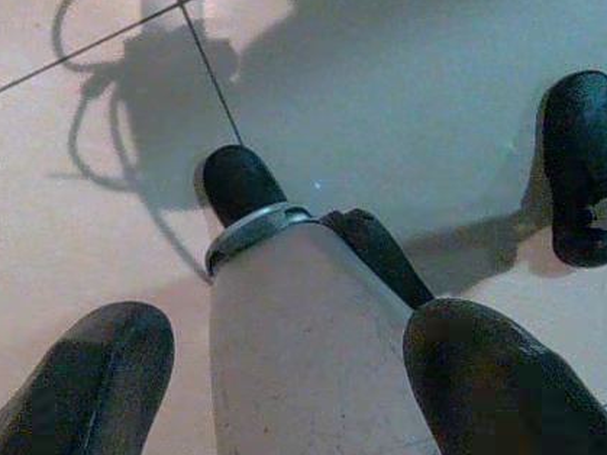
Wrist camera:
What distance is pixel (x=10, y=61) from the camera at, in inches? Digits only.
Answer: 21.7
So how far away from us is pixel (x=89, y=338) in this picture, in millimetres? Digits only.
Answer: 80
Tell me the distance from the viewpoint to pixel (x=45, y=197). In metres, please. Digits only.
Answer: 0.578
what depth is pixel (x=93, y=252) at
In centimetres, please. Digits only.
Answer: 59.3
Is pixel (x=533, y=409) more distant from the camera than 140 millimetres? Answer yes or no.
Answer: no
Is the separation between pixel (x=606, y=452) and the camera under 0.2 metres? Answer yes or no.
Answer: yes
